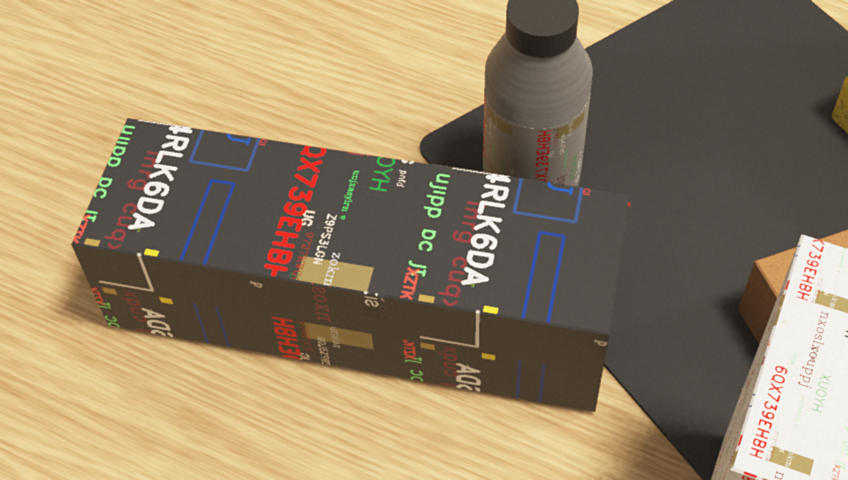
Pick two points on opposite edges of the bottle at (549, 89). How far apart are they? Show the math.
True size ≈ 4.5 cm
Opposite edges: (485, 83), (589, 94)
Size in pixels = √((589 − 485)² + (94 − 83)²) = 105 px
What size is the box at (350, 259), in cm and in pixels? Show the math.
True size ≈ 22.3 cm
Opposite edges: (84, 215), (613, 303)
Size in pixels = √((613 − 84)² + (303 − 215)²) = 536 px
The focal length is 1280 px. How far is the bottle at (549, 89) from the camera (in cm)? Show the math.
Distance = focal length × true size ÷ size in pixels = 1280 × 4.5 ÷ 105 = 54.9 cm
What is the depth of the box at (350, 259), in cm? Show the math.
Distance = focal length × true size ÷ size in pixels = 1280 × 22.3 ÷ 536 = 53.3 cm
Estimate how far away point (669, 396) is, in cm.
55.9
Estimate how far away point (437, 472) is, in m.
0.55
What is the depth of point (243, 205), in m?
0.54
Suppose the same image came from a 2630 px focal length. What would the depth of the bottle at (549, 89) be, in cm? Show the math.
Distance = focal length × true size ÷ size in pixels = 2630 × 4.5 ÷ 105 = 112.7 cm
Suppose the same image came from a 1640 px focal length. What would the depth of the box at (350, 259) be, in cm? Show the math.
Distance = focal length × true size ÷ size in pixels = 1640 × 22.3 ÷ 536 = 68.2 cm
